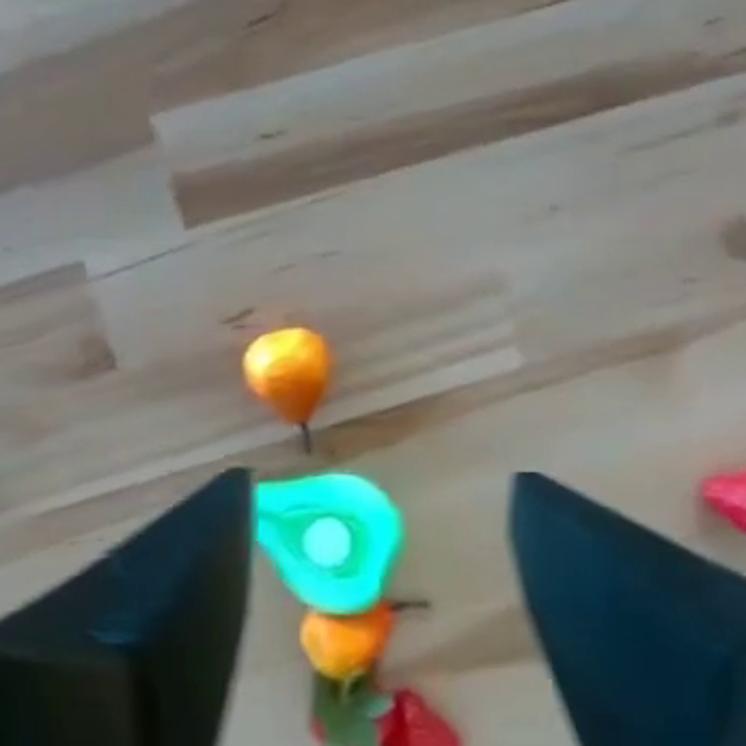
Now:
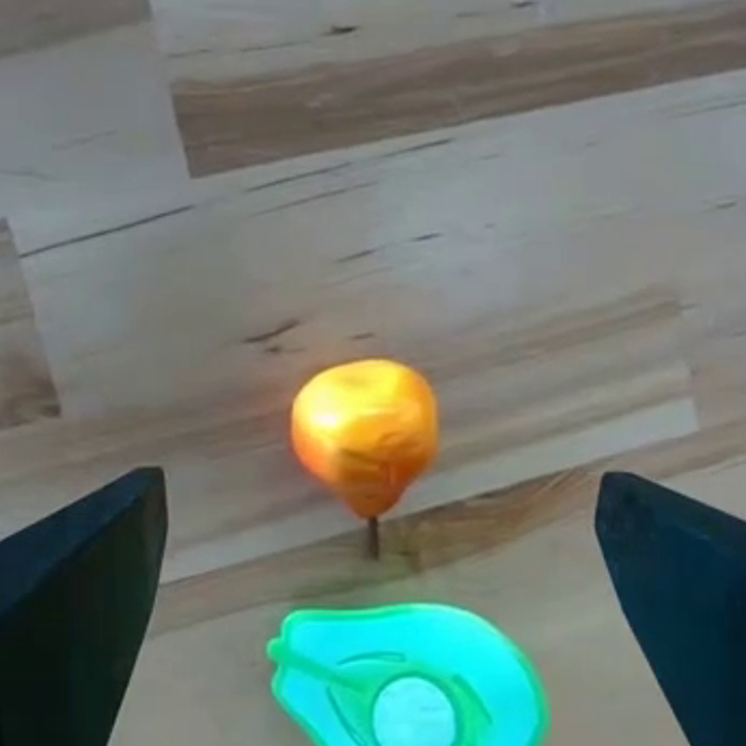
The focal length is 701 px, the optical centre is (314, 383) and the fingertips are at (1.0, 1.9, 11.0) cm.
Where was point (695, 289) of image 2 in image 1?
[514, 274]
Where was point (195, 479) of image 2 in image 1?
[198, 405]
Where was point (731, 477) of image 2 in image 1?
[554, 396]
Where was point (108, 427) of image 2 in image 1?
[145, 376]
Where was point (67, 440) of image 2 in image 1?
[122, 384]
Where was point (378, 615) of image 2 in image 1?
[306, 482]
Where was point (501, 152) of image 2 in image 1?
[374, 198]
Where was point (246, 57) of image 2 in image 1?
[214, 157]
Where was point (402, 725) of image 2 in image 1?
[320, 545]
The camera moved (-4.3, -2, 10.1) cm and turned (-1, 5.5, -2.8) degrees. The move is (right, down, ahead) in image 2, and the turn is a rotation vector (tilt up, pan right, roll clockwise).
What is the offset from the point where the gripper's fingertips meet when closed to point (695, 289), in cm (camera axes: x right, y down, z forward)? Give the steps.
Match in image 1: (514, 274)
Lens distortion: small
Without the rotation = (514, 274) rotated by (1, -5.5, 2.8) degrees = (449, 272)
Shift in x = 449 − 695 = -246 px
Pixels from centre = 449 − 314 = 135 px
Depth = (focal length × move right − pixels from centre × move ahead) / shift = (701 × (-4.3) − 135 × 10.1) / (-246) = (-3014.3 − 1363.5) / (-246) = -4377.8 / (-246) = 17.8 cm
Right of the camera = (x − centre x) × depth / focal length = (695 − 314) × 17.8 / 701 = 9.7 cm
Down from the camera = (y − centre y) × depth / focal length = (289 − 383) × 17.8 / 701 = -2.4 cm
Offset = (right, down, depth) − fingertips = (9.7, -2.4, 17.8) − (1.0, 1.9, 11.0) = (8.7, -4.3, 6.8) cm
Between the fingers? no
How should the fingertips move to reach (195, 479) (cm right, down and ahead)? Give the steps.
Match in image 1: (198, 405)
Lens distortion: small
Without the rotation = (198, 405) rotated by (1, -5.5, 2.8) degrees = (127, 386)
Shift in y = 386 − 479 = -93 px
Pixels from centre = 386 − 383 = 3 px
Depth = (focal length × move down − pixels from centre × move ahead) / shift = (701 × (-2) − 3 × 10.1) / (-93) = (-1402 − 30.3) / (-93) = -1432.3 / (-93) = 15.4 cm
Right of the camera = (x − centre x) × depth / focal length = (195 − 314) × 15.4 / 701 = -2.6 cm
Down from the camera = (y − centre y) × depth / focal length = (479 − 383) × 15.4 / 701 = 2.1 cm
Offset = (right, down, depth) − fingertips = (-2.6, 2.1, 15.4) − (1.0, 1.9, 11.0) = (-3.6, 0.2, 4.4) cm
Between the fingers? no
